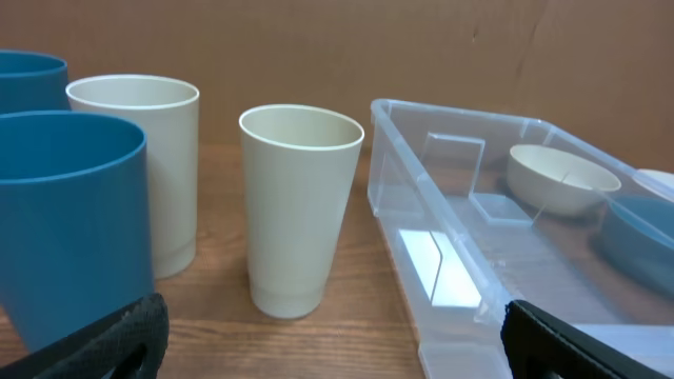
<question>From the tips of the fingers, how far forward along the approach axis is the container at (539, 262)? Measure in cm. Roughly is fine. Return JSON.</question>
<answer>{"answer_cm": 27}</answer>
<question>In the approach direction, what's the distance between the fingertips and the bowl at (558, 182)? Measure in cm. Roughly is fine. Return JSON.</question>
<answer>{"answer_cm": 33}</answer>
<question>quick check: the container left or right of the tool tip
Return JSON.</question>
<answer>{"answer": "right"}</answer>
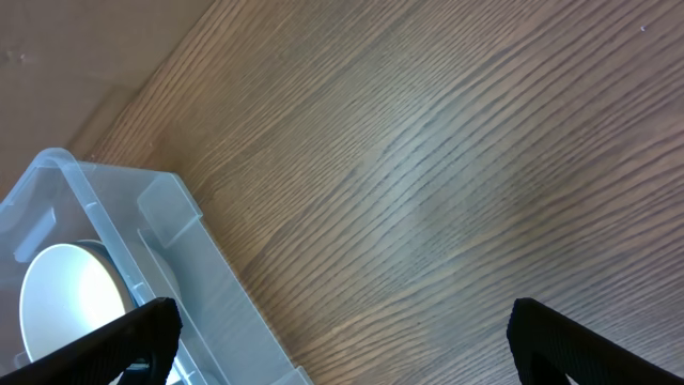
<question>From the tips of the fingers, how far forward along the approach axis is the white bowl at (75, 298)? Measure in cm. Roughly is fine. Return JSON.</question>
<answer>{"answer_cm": 23}</answer>
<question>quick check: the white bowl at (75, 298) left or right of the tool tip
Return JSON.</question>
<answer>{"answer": "left"}</answer>
